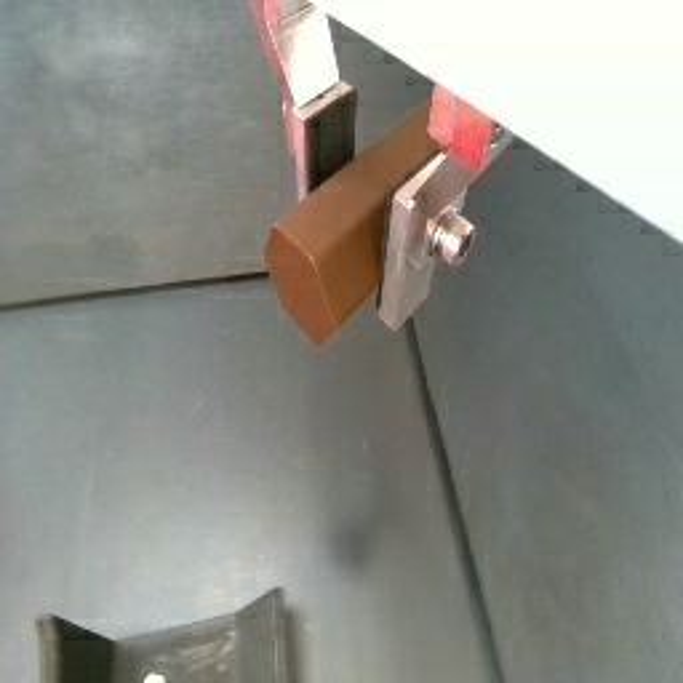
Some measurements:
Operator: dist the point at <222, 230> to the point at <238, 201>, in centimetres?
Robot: ~2.3 centimetres.
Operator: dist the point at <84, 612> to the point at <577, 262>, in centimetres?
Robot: ~34.5 centimetres.
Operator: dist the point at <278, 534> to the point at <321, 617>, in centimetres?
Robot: ~4.7 centimetres.
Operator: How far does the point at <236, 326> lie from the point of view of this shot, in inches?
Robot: ~13.8 inches.
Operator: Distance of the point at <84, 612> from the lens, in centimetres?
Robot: ~25.3 centimetres.
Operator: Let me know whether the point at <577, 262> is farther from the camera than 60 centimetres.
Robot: Nope.
